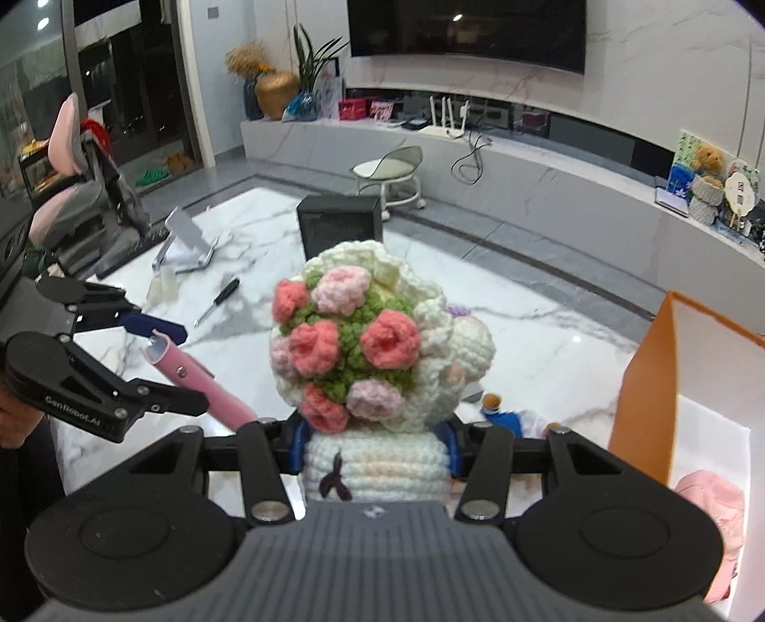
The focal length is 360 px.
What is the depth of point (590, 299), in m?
1.04
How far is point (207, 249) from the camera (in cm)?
54.2
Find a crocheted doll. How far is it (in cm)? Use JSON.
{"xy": [370, 357], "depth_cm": 8.7}
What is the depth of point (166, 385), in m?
0.18
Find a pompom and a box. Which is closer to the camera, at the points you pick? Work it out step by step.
Pompom: pixel (391, 338), depth ≈ 8.7 cm
Box: pixel (668, 417), depth ≈ 16.6 cm
Compare the depths: 8.7 < 16.6
Closer to the camera: pompom
